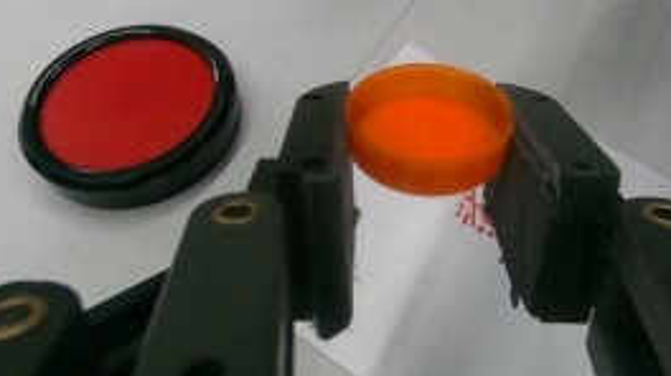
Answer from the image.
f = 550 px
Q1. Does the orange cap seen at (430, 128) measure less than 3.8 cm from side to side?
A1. Yes.

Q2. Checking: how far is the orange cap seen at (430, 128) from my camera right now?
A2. 3.3 in.

